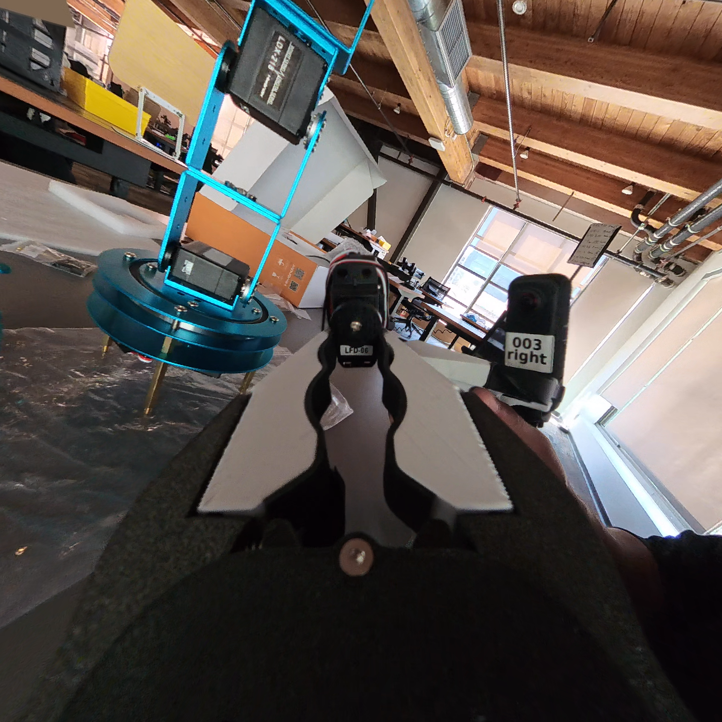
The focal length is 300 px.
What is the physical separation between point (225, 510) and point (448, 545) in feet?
0.147

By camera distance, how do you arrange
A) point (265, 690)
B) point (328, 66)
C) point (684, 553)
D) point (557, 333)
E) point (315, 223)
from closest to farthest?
point (265, 690) < point (328, 66) < point (557, 333) < point (684, 553) < point (315, 223)

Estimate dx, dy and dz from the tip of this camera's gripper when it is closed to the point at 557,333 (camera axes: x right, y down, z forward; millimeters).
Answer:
(150, -6, 80)

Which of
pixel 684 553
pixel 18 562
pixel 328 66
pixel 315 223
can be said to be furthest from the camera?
pixel 315 223

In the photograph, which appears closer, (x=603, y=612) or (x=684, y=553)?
(x=603, y=612)

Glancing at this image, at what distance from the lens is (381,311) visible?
0.135 metres

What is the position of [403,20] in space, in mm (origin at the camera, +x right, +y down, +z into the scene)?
(421, -3381, 3011)

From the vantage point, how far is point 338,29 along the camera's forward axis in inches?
160.94

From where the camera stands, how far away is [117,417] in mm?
182

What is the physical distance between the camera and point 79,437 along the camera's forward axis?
160 mm

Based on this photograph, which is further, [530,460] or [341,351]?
[341,351]

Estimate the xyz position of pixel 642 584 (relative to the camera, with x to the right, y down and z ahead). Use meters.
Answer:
(0.239, 0.189, 0.257)

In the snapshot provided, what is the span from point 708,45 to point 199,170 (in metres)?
4.267

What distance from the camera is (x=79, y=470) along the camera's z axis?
14.6cm

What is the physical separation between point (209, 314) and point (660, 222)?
6.083 m

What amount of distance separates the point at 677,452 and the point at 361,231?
4582mm

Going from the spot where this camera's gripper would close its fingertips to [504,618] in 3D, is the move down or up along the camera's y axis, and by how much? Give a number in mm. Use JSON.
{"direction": "down", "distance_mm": 52}

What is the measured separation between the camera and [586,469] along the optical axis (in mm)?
3319

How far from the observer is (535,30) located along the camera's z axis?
300.7 centimetres

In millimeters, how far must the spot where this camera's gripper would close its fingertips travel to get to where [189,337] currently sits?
101

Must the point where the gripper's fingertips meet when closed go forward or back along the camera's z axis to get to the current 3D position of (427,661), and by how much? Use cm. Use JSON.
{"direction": "back", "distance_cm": 11.2}

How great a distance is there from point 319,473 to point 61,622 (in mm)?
118

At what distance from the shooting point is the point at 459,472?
0.070 meters

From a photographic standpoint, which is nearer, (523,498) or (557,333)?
(523,498)

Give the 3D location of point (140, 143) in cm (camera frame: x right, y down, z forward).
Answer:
(-75.5, -74.2, 103.6)

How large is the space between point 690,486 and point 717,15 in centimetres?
333.8

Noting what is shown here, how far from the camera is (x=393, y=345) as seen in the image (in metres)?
0.119
